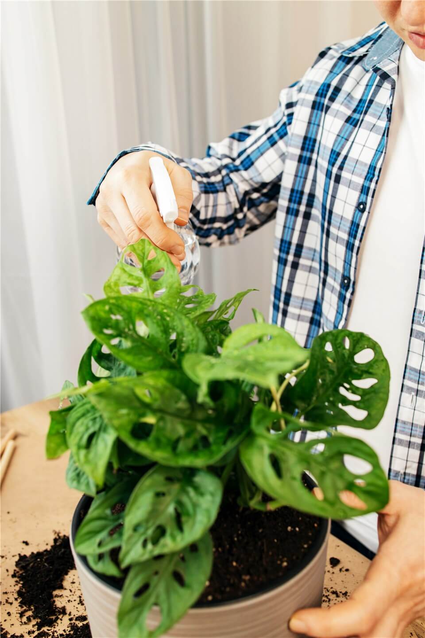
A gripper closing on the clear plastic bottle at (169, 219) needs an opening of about 0.08 metres.
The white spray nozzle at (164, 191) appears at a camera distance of 0.91 metres.
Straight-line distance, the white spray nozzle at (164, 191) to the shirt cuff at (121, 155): 0.16 metres.
